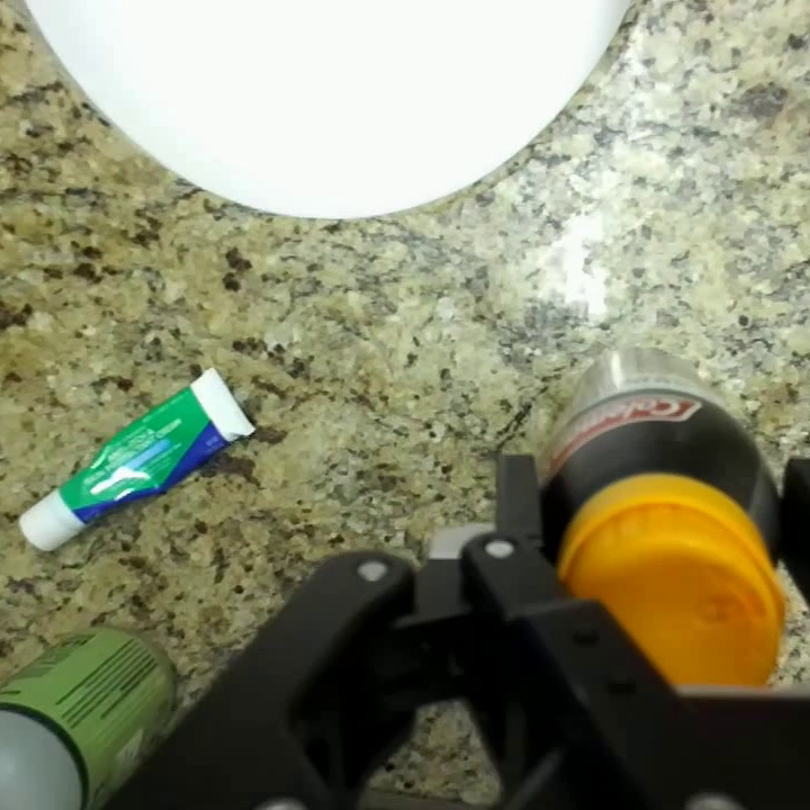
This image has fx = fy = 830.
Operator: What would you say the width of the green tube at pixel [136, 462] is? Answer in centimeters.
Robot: Approx. 3.3 centimeters.
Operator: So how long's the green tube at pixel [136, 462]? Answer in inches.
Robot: Approx. 4.6 inches.
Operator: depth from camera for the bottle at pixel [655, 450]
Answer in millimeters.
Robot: Approx. 150 millimeters.
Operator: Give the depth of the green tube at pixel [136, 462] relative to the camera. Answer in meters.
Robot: Approx. 0.398 meters.
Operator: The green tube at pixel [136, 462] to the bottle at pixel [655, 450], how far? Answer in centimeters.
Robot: Approx. 32.5 centimeters.
